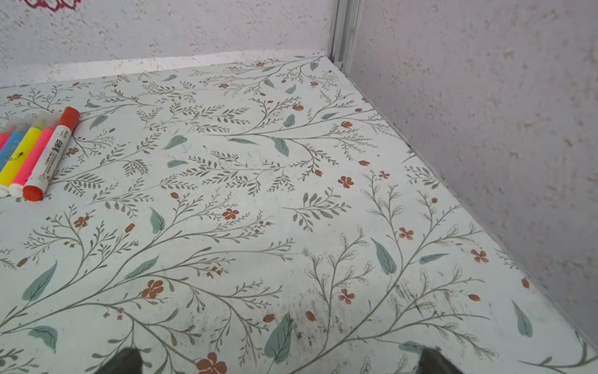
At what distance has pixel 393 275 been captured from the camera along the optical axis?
0.237m

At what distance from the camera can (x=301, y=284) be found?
225 millimetres

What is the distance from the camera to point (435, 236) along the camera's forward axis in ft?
0.875

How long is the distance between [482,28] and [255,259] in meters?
0.324

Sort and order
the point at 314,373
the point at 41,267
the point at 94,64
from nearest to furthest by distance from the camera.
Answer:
the point at 314,373, the point at 41,267, the point at 94,64

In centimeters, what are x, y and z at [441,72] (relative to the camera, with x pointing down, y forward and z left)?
(-13.4, 37.7, -17.8)

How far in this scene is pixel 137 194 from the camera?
0.278 metres

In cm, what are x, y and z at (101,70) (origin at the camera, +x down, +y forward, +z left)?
(-18.6, 47.0, 33.8)

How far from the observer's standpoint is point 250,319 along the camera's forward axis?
0.203 metres

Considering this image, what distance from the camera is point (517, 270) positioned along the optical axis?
0.812ft

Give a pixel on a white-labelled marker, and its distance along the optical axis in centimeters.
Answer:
(52,155), 29.0 centimeters

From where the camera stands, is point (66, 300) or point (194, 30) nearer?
point (66, 300)

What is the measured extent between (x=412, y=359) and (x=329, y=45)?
0.530m

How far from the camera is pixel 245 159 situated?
325 millimetres

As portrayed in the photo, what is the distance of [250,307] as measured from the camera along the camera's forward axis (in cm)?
20.9

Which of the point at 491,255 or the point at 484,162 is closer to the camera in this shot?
the point at 491,255

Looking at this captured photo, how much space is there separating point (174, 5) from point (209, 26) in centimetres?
6.0

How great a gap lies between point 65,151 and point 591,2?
507 mm
